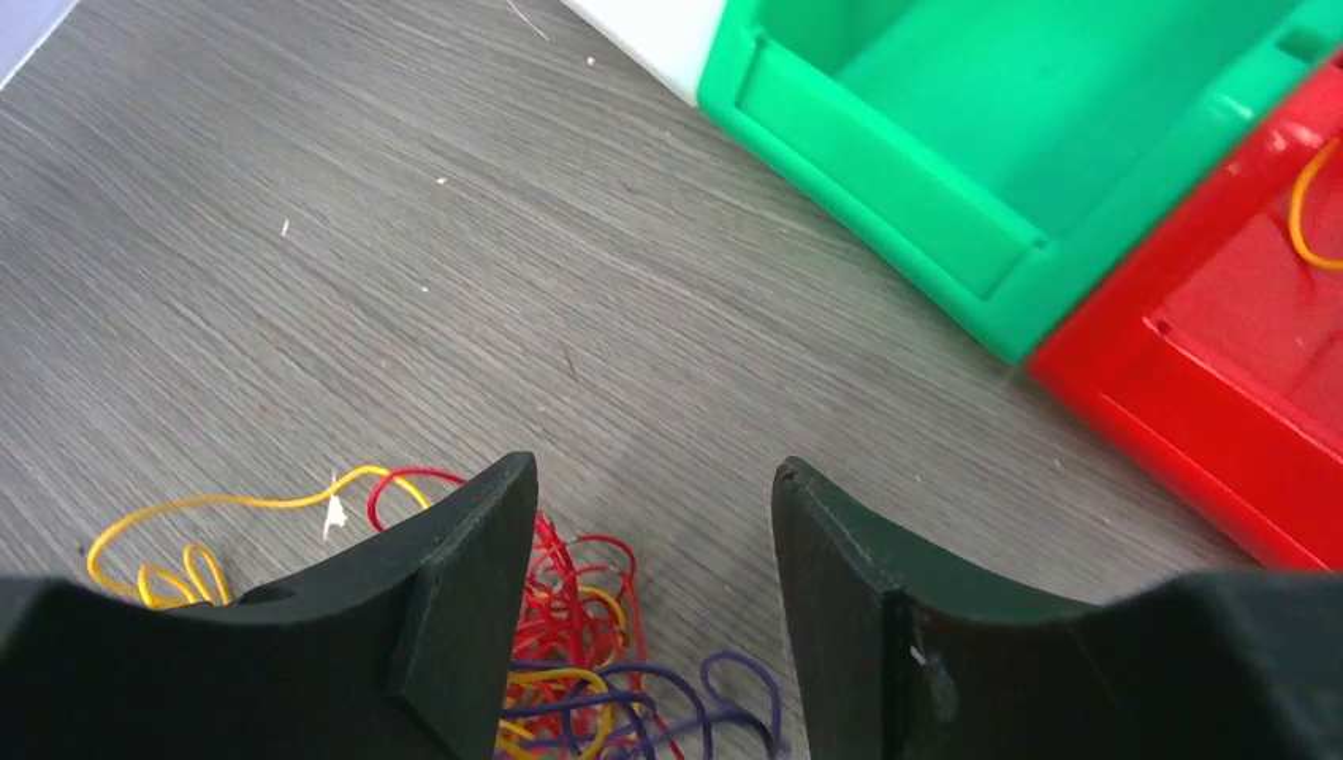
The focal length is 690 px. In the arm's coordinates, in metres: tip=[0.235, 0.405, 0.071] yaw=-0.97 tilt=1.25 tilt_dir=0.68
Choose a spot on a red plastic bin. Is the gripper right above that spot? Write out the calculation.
Red plastic bin: pixel (1191, 360)
Spot straight below the gripper: (698, 516)
Error right in the picture: about 0.112 m
Error up in the picture: about 0.018 m
Picture right, in the arm's axes = (cos(yaw), sin(yaw)) = (cos(-0.97), sin(-0.97)) = (0.565, -0.825)
Picture up, in the arm's axes = (-sin(yaw), cos(yaw)) = (0.825, 0.565)
Move = error right * picture right + error up * picture up = 0.112 * (0.565, -0.825) + 0.018 * (0.825, 0.565) = (0.078, -0.082) m
New position = tip + move = (0.235, 0.405) + (0.078, -0.082) = (0.313, 0.323) m
Distance to move = sqrt(0.078^2 + (-0.082)^2) = 0.113 m
Lined up (within 0.02 m)? 0.113 >= 0.02, so no
